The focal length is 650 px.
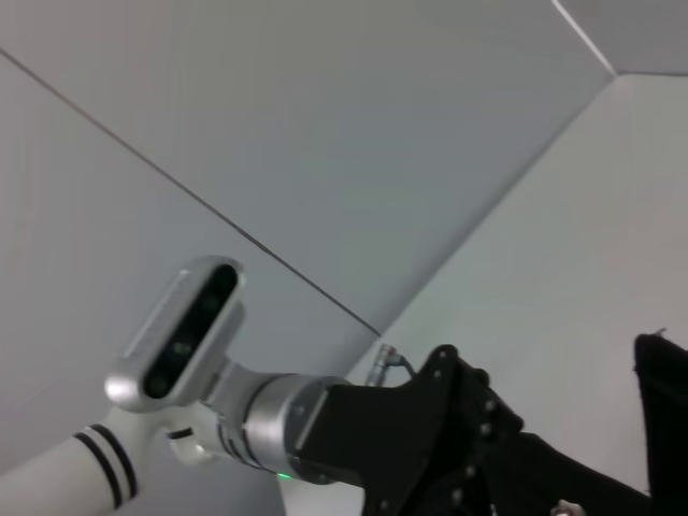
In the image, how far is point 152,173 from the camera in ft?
2.099

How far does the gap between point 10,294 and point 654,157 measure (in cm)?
63.7

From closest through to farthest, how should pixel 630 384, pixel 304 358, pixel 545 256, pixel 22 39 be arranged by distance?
pixel 630 384
pixel 22 39
pixel 545 256
pixel 304 358

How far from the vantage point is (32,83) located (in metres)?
0.587

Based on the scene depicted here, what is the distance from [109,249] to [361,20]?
338 millimetres

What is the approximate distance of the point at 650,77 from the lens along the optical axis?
0.718 meters

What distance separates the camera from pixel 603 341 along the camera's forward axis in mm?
532

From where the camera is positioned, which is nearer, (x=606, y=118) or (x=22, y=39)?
(x=22, y=39)

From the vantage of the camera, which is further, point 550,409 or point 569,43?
point 569,43

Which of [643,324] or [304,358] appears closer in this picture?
[643,324]

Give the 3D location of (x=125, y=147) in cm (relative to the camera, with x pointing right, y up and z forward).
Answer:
(-21.6, 10.7, 62.5)

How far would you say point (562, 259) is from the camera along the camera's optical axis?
2.086ft

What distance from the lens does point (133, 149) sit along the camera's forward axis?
628 mm

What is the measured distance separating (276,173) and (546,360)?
321 millimetres

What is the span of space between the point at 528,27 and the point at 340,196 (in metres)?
0.266

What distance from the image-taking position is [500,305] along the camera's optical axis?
666 millimetres

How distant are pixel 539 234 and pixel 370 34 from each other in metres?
0.270

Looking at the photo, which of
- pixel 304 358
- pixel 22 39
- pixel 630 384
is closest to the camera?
pixel 630 384

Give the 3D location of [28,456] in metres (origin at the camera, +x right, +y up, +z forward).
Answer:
(-0.346, -0.211, 0.704)

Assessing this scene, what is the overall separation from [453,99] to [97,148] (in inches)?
14.33

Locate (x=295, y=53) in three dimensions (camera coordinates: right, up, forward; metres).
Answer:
(-0.055, 0.202, 0.639)

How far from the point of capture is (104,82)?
602 millimetres

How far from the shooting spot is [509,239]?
72.8 cm
